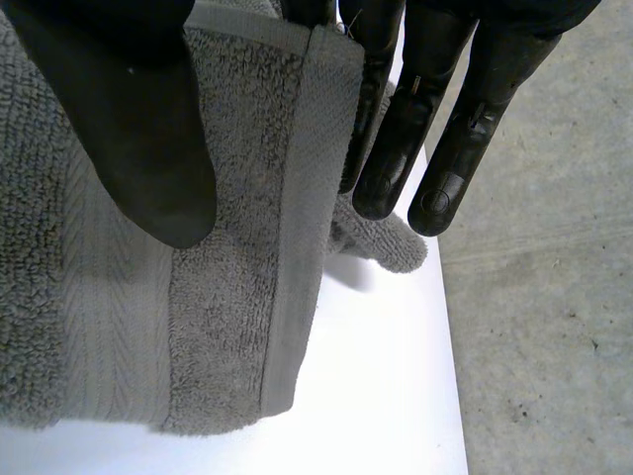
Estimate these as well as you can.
**Depth of the surface at [590, 381] from the viewer? Use cm. Digits only.**
45.1

**Depth of the surface at [603, 214] from the viewer? Use cm. Digits only.**
49.0

**In this picture, how far from the camera is the surface at [593, 95]? Use cm. Digits only.**
53.5

**The surface at [432, 367] to the surface at [590, 381], how far? Use cm. Digits only.**
18.0

**distance camera the surface at [486, 368]
Use cm. Digits only.**
51.7

**distance from the surface at [628, 112] to the surface at [603, 214]? Use cm. Digits only.**
14.2

**Depth reading at the surface at [628, 112]? Use cm. Digits only.**
50.5

